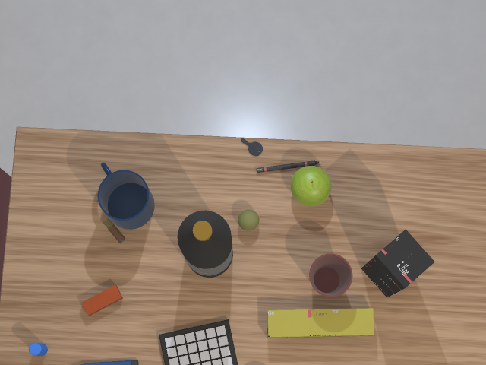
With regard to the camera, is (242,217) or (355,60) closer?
(242,217)

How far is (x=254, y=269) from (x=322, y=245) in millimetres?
134

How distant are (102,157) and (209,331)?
0.388m

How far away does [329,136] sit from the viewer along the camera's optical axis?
106.91 inches

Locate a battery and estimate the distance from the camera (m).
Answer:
[114, 230], 1.796 m

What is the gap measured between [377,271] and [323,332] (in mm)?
156

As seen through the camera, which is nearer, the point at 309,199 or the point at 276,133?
the point at 309,199

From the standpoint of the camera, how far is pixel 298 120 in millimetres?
2724

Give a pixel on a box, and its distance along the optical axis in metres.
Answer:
(398, 265), 1.590 metres

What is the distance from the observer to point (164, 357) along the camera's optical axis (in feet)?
5.747

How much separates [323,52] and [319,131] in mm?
233

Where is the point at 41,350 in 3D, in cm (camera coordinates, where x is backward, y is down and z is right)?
(-171.4, 29.8, -35.7)

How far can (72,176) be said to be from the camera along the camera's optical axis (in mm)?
1830

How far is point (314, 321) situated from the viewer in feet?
5.701

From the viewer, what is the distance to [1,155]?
2.707 meters

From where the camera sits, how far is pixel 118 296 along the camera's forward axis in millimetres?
1768

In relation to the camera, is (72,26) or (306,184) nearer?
(306,184)

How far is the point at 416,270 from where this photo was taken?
5.210 ft

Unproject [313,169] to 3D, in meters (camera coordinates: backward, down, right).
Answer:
(-1.768, -0.023, 0.128)
